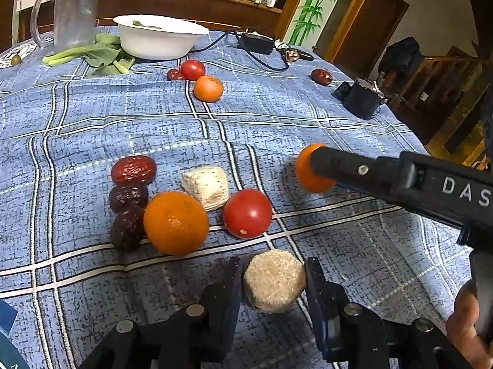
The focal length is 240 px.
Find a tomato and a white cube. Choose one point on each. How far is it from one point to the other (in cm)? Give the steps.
Tomato: pixel (247, 213), depth: about 13.6 cm
White cube: pixel (206, 187), depth: about 13.7 cm
Offset in the image plane: about 2.9 cm
Depth offset = 13.7 - 13.6 = 0.1 cm
Straight-line distance = sqrt(offset in the image plane^2 + depth offset^2) = sqrt(2.9^2 + 0.1^2) = 2.9 cm
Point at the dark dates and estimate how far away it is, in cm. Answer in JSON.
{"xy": [129, 212], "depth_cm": 11.7}
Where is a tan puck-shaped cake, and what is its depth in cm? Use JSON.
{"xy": [274, 284], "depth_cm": 10.6}
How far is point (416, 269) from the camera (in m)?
0.184
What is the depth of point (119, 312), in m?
0.093
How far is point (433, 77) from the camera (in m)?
2.470
